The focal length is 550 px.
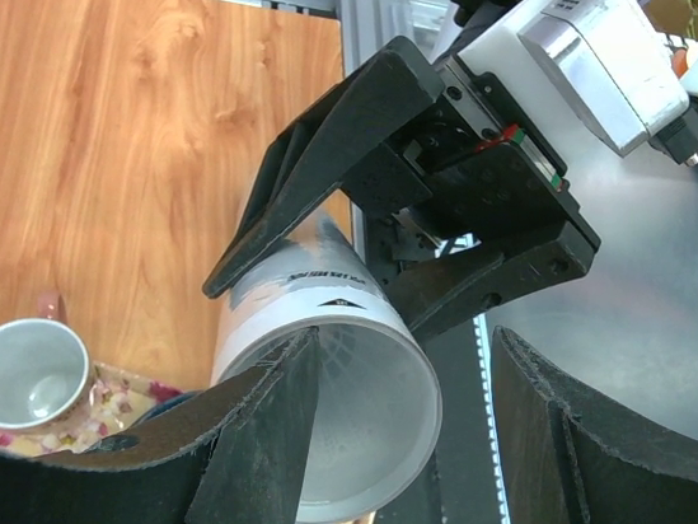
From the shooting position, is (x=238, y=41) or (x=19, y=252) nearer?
(x=19, y=252)

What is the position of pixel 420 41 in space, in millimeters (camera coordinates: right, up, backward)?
(89, 273, -678)

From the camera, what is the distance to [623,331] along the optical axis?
575mm

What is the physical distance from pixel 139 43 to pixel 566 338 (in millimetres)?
533

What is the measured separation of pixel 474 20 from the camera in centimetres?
26.5

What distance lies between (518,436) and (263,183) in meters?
0.167

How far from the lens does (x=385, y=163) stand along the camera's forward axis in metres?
0.230

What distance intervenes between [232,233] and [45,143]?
0.180m

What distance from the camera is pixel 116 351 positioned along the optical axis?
46.0 cm

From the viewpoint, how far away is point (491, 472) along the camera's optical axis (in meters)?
0.478

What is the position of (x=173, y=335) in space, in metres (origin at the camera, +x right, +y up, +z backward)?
(-0.145, -0.061, -0.475)

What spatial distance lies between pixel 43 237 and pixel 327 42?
0.363 m

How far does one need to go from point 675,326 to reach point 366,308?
0.578m

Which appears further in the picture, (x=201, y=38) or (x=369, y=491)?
(x=201, y=38)

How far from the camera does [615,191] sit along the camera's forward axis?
652 mm

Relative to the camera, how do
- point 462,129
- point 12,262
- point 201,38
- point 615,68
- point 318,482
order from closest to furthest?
point 615,68, point 318,482, point 462,129, point 12,262, point 201,38

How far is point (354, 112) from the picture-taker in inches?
7.30

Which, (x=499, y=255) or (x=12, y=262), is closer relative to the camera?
(x=499, y=255)

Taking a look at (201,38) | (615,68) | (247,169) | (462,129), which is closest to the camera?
(615,68)

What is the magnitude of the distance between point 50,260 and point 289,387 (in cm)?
43.3

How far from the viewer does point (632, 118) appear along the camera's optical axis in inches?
5.66

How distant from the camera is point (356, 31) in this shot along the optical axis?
659 mm

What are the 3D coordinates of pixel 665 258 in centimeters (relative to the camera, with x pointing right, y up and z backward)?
(38.4, 0.4, -63.0)
